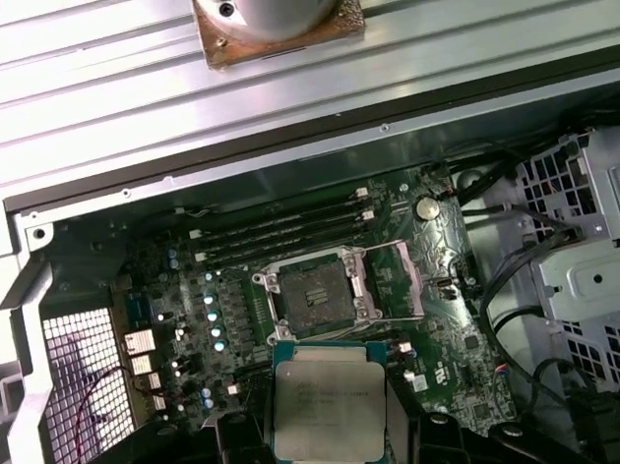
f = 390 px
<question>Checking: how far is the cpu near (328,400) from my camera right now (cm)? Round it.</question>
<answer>Depth: 15 cm.</answer>
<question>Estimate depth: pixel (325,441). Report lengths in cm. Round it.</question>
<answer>I'd estimate 15 cm.</answer>
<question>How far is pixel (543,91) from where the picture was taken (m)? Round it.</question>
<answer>0.20 m or so.</answer>
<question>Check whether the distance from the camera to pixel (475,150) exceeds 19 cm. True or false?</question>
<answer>true</answer>
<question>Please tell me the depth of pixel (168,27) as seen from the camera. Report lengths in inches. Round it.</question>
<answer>15 in from the camera.</answer>
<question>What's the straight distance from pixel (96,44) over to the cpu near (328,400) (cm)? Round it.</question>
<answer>Close to 41 cm.</answer>
